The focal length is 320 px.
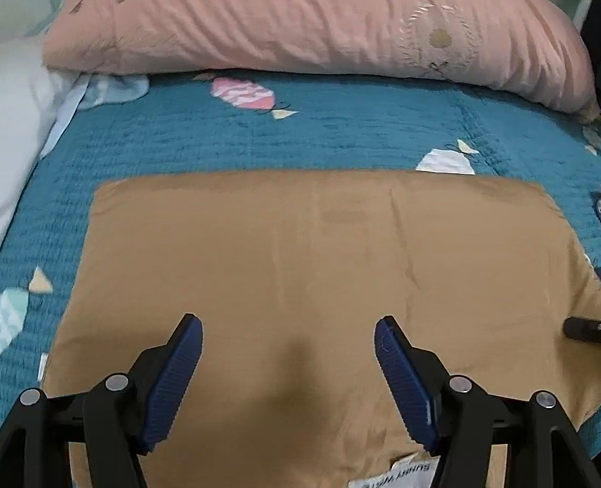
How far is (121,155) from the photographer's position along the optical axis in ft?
1.074

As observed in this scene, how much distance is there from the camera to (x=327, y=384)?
183mm

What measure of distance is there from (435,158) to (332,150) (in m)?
0.130

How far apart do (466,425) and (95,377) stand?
212 millimetres

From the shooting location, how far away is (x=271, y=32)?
0.344 meters

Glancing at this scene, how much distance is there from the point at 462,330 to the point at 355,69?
0.369 metres

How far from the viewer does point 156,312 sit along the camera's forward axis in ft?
0.647

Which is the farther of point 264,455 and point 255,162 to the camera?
point 255,162

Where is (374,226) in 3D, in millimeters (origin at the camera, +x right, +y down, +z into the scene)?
(59, -14, 249)

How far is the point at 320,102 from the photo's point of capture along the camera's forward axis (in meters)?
0.399

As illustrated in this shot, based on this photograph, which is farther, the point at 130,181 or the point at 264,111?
the point at 264,111

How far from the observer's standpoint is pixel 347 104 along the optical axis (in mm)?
402

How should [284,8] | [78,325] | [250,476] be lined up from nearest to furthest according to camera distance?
[250,476] < [78,325] < [284,8]

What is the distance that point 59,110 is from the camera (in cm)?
35.2

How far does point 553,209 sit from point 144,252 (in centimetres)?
40.7

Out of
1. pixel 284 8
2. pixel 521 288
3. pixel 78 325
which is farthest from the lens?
pixel 284 8

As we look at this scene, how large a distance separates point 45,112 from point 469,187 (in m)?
0.550

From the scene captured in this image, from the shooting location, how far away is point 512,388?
0.597ft

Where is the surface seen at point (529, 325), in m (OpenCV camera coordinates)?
(0.193, 0.069, 0.210)

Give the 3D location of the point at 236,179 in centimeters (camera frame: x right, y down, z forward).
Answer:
(-5.4, -5.4, 26.1)

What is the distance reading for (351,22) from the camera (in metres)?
0.341

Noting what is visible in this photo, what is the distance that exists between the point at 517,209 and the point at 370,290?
0.183m

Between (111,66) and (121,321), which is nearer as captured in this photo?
(121,321)
